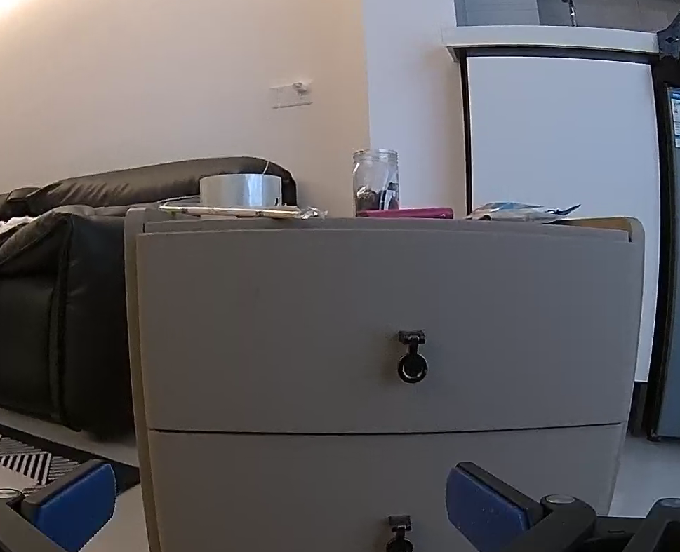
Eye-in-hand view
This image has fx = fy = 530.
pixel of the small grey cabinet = (x=386, y=401)
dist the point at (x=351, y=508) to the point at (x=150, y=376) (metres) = 0.19
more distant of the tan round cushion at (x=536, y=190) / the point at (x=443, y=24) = no tan round cushion in view
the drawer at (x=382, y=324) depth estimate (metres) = 0.38
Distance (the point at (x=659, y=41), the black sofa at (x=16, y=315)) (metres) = 1.58
